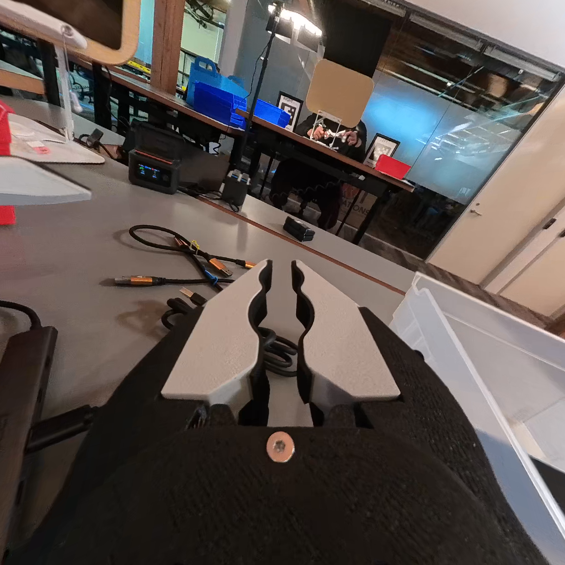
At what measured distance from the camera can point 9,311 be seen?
0.535 feet

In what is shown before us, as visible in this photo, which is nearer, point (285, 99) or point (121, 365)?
point (121, 365)

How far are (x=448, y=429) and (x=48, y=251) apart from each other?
1.014 feet

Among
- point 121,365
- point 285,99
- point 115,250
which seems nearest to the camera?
point 121,365

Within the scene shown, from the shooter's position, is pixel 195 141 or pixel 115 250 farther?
pixel 195 141

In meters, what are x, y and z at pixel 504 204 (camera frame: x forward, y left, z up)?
(3.221, -3.013, 1.057)

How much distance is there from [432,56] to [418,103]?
1.481ft

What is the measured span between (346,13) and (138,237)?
59.28 inches

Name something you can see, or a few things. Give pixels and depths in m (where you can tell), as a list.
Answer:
- small black box (298, 229): 0.481 m
- lit screen (153, 171): 0.397 m
- coiled black cable (276, 351)
- orange-plug cables (195, 259)
- clear plastic bin (458, 336)
- dark hub (21, 382): 0.123 m

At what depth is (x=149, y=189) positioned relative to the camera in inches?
16.21

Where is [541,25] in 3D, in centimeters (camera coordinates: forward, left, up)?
(243.1, -265.4, 263.9)

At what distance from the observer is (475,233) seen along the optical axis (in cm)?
345.8

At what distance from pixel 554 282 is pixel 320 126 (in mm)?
4358

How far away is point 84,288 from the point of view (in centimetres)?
20.1

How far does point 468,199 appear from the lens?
3.306 meters

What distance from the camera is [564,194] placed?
3.026 meters

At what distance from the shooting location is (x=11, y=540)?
3.60 inches

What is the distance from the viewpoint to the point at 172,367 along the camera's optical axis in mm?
72
